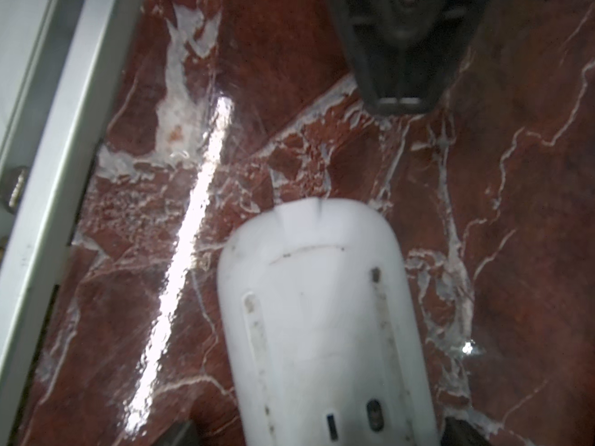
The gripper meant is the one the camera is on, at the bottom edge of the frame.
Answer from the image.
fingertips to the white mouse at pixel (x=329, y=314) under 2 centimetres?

No

